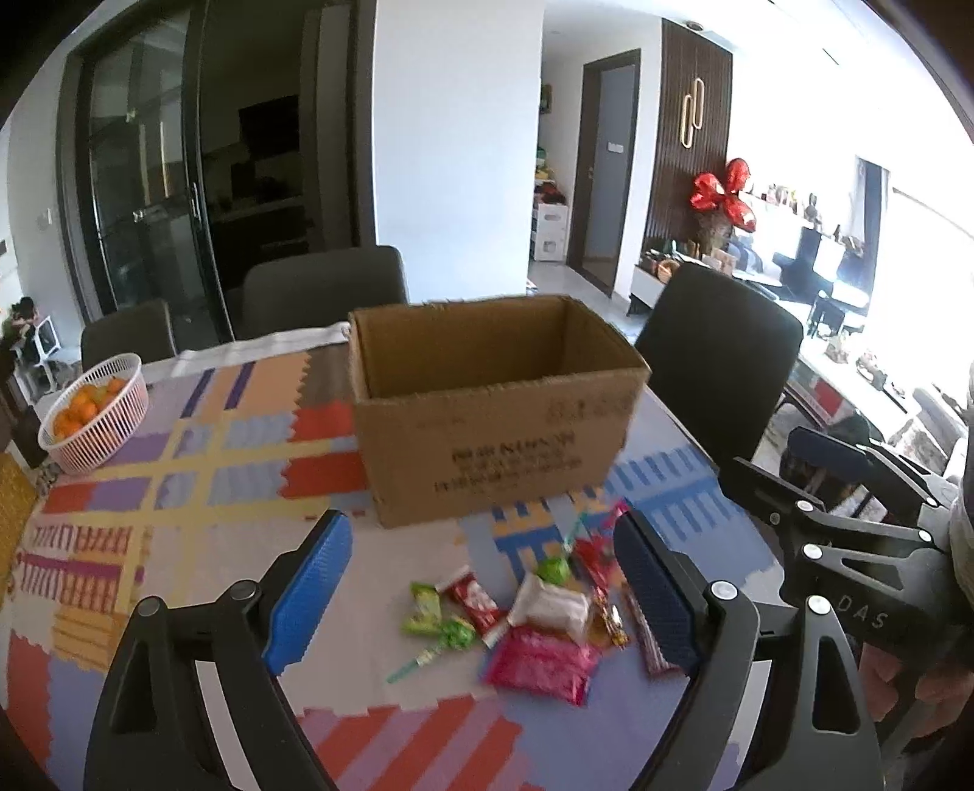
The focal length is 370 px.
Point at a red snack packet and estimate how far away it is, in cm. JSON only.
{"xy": [539, 663], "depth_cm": 22.4}
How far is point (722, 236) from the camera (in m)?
2.11
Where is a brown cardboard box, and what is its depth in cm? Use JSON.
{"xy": [492, 402], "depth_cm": 25.6}
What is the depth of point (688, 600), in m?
0.07
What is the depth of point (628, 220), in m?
2.34
